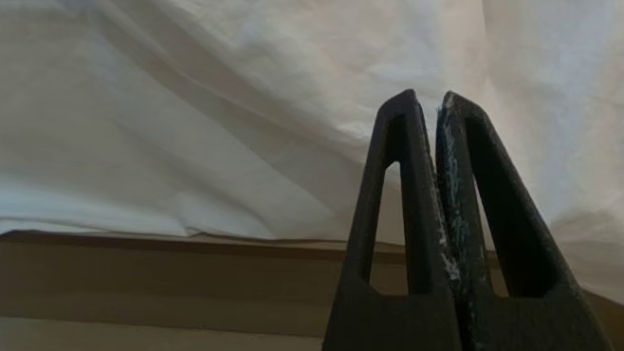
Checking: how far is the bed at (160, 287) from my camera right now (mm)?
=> 761mm.
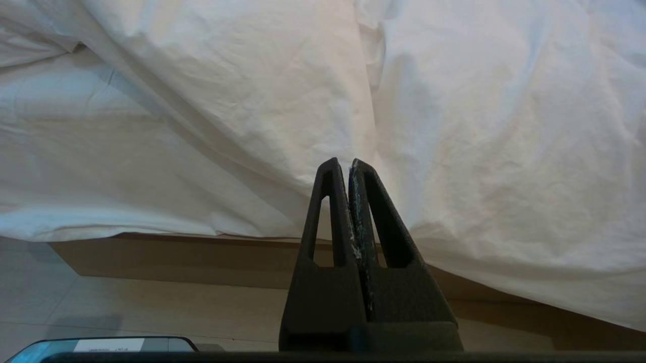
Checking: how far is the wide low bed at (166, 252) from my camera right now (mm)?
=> 696mm.
